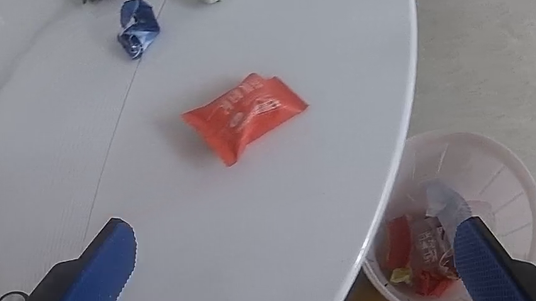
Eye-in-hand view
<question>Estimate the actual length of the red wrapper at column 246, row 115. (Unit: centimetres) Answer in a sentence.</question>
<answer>Tip to tip, the red wrapper at column 246, row 115 measures about 7.5cm.</answer>
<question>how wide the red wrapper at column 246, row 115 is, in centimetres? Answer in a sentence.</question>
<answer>Edge to edge, the red wrapper at column 246, row 115 spans 4.2cm.</answer>
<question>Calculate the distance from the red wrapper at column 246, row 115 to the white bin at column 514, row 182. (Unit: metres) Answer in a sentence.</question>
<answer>The Euclidean distance from the red wrapper at column 246, row 115 to the white bin at column 514, row 182 measures 0.404m.</answer>
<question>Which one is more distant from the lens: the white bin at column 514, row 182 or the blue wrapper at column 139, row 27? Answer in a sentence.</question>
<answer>Between the blue wrapper at column 139, row 27 and the white bin at column 514, row 182, the one that lies farther from the camera is the white bin.</answer>
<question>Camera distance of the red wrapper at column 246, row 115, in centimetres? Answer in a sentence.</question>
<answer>Relative to the camera, the red wrapper at column 246, row 115 sits at a depth of 26.6cm.</answer>
